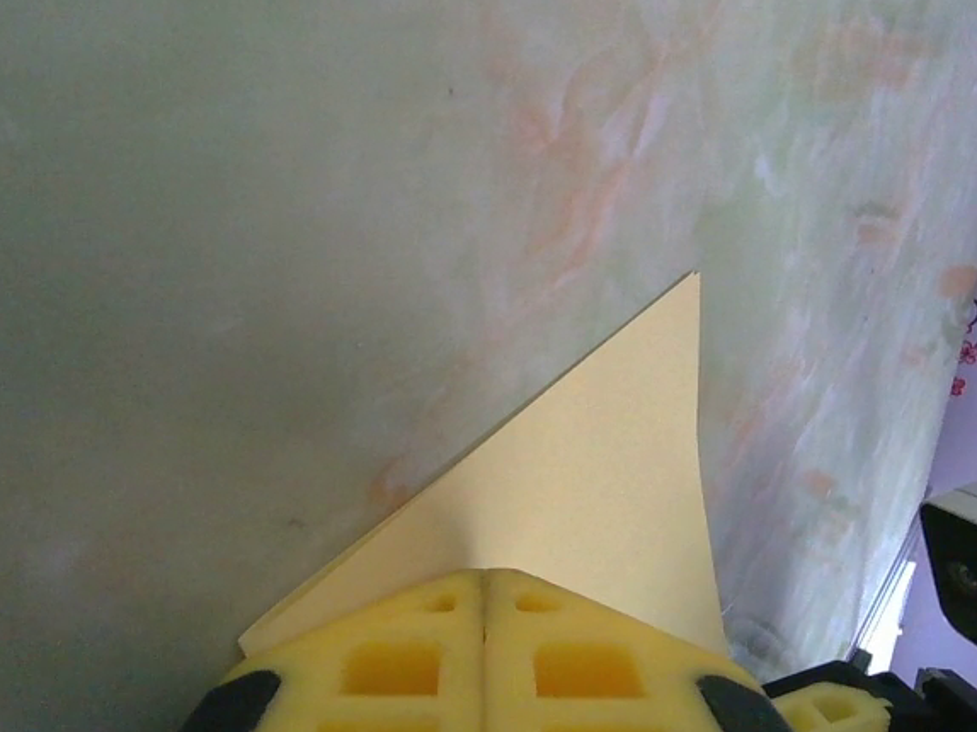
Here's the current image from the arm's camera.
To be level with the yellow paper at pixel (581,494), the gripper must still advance 0.7 inches.
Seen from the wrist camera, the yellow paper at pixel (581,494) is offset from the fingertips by 0.6 inches right.
